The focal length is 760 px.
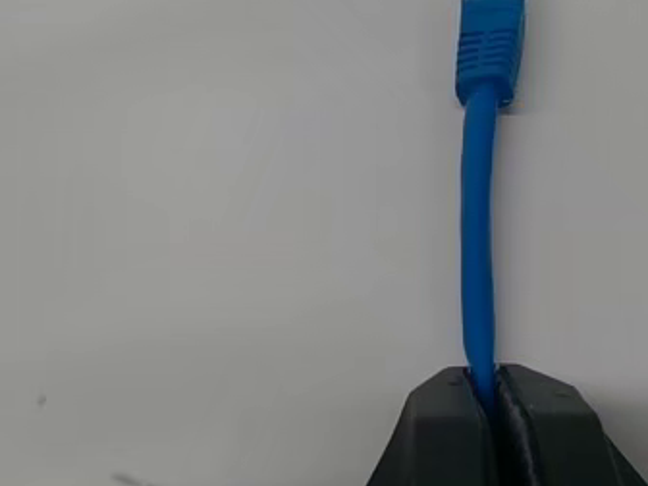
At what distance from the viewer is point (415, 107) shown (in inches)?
4.58

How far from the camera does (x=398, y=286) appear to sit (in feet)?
0.348

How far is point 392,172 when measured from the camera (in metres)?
0.113

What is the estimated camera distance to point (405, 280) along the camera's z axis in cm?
10.6

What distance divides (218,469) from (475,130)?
0.191 ft

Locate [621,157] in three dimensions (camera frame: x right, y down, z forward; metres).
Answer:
(0.042, -0.012, 0.104)

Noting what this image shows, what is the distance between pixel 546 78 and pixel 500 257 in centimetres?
2.9

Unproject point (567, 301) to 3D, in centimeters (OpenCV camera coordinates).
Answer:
(3.2, 0.8, 9.8)

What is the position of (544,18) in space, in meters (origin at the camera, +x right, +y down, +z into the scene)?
(0.033, -0.034, 0.116)

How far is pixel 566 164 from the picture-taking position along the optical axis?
0.106m

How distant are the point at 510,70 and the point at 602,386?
4.4 cm

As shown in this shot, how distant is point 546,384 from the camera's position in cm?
8.1

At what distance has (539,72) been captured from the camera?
0.113m

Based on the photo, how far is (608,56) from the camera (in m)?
0.111

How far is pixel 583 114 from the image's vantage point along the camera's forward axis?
0.108 meters
